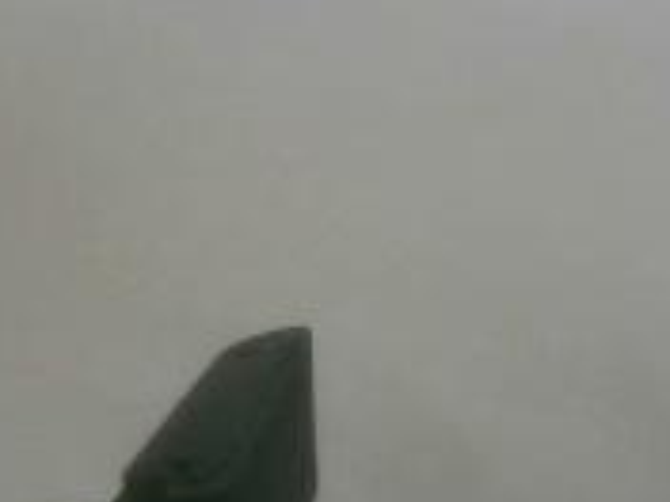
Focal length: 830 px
Operator: Which is at less depth: the point at (664, 70) or the point at (668, 211)?
Robot: the point at (668, 211)
Operator: Which is at less depth: the point at (512, 481) or the point at (62, 351)?
Robot: the point at (512, 481)
Operator: How far does the point at (321, 355) sit from the point at (664, 70)? Give it in cm.
Robot: 13.3 cm
Operator: Distance of the point at (321, 355) from the lens? Give it in cm.
Robot: 17.2 cm
Operator: please estimate depth for the point at (157, 325)
Give it in cm.
Robot: 18.4 cm
Operator: Estimate how far from the lens the point at (618, 374) is. Give it in cm.
Robot: 16.1 cm
